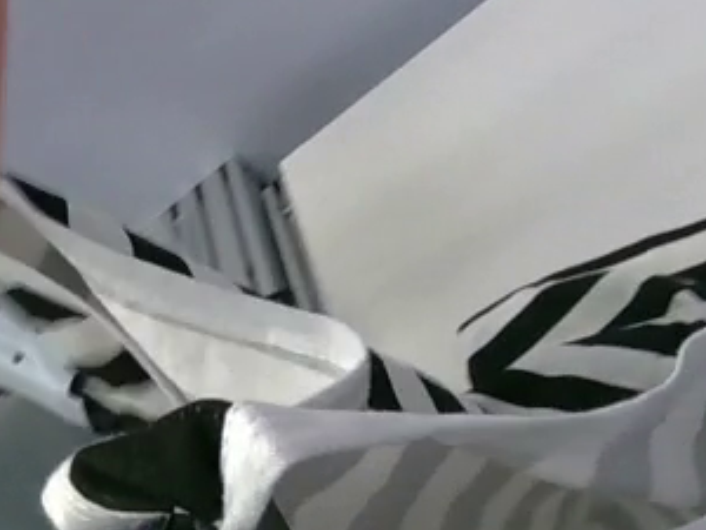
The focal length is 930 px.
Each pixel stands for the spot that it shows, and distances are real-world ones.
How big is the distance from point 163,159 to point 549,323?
0.41 metres

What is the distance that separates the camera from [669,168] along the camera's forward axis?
0.56m

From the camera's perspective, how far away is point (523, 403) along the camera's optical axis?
20.35 inches

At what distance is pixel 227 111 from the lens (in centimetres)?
79.6

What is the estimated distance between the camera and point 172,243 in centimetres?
81.2

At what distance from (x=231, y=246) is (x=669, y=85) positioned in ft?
1.13

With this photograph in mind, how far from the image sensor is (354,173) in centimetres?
72.0

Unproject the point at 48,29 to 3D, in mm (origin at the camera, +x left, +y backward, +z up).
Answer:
(233, -706, 180)

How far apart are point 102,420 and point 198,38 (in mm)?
365

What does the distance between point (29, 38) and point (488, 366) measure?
0.43 meters

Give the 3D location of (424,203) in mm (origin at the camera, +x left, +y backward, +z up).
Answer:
(-48, -656, 41)

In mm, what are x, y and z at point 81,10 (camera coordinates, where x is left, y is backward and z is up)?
(207, -705, 192)

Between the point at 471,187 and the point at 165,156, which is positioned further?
the point at 165,156

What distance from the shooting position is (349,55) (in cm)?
79.2

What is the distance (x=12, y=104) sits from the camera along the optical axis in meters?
0.74

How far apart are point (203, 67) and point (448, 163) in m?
0.23

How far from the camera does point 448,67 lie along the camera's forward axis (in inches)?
28.47

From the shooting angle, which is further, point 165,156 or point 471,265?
point 165,156

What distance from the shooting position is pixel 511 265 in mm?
581

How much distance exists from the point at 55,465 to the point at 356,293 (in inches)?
11.95
